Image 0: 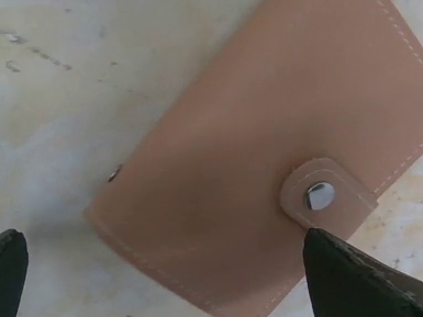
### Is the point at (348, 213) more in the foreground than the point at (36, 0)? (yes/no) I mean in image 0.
No

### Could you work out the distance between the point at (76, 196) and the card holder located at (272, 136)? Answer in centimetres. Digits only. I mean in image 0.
6.5

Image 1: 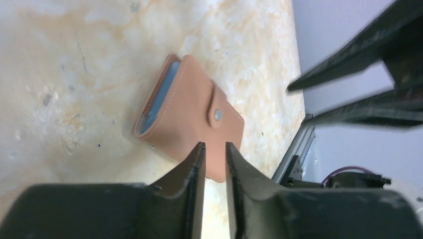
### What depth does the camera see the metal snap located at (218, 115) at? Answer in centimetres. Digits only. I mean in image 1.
18.8

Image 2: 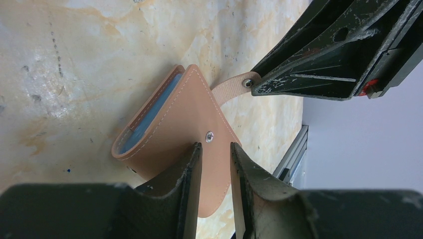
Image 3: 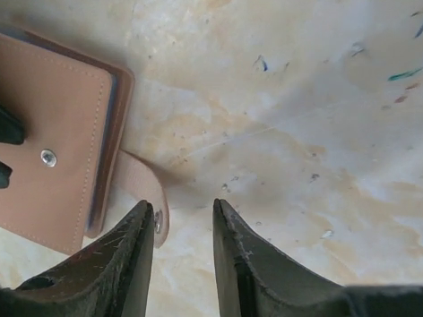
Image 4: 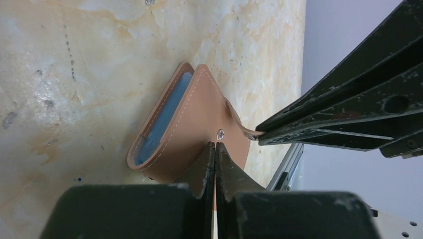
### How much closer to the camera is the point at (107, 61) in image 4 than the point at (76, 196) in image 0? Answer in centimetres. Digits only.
5.0

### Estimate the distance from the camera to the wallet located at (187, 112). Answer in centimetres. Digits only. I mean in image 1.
16.0

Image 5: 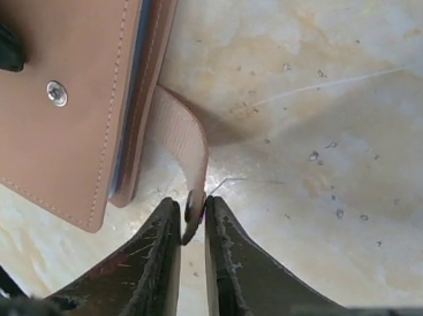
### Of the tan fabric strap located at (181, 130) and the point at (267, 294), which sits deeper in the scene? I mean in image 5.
tan fabric strap located at (181, 130)

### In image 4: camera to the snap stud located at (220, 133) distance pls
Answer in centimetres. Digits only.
15.8

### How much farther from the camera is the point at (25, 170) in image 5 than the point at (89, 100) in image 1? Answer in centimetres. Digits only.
6.3

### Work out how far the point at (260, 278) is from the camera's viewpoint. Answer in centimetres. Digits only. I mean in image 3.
7.7

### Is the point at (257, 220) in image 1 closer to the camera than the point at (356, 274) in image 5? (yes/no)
Yes

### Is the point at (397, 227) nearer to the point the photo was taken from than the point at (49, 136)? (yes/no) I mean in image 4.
No

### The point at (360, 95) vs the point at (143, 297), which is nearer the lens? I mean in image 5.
point at (143, 297)

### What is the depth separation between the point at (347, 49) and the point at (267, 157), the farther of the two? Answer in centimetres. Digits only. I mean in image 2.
20.0

